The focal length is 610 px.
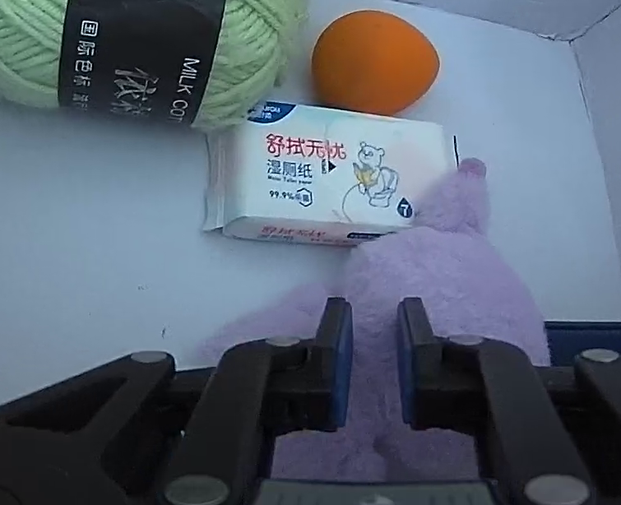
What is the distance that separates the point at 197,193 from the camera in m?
0.202

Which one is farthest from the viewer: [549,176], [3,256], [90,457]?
[549,176]

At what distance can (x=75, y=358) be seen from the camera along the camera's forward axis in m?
0.178

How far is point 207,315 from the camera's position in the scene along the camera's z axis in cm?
19.3

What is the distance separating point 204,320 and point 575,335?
0.115 m

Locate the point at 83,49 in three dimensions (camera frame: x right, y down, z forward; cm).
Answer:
(-6.2, -5.2, 15.0)

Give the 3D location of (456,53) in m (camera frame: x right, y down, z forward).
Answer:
(0.063, -0.086, 0.253)

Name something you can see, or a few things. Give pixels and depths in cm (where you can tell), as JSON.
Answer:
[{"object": "plush toy", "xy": [449, 271]}, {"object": "orange sponge egg", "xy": [375, 62], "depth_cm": 20.3}, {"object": "green yarn ball", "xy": [119, 16], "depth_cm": 14.7}]

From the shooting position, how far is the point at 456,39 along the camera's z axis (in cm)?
25.6

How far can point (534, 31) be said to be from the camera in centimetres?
27.3

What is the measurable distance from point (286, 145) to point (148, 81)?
5.1cm

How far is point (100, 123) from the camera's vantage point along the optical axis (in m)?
0.196

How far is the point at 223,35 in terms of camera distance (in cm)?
15.9

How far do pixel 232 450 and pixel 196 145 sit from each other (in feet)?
0.487

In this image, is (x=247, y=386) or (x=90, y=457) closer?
(x=90, y=457)

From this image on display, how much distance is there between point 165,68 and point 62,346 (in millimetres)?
89

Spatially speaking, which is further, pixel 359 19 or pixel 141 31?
pixel 359 19

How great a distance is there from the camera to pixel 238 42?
6.38 inches
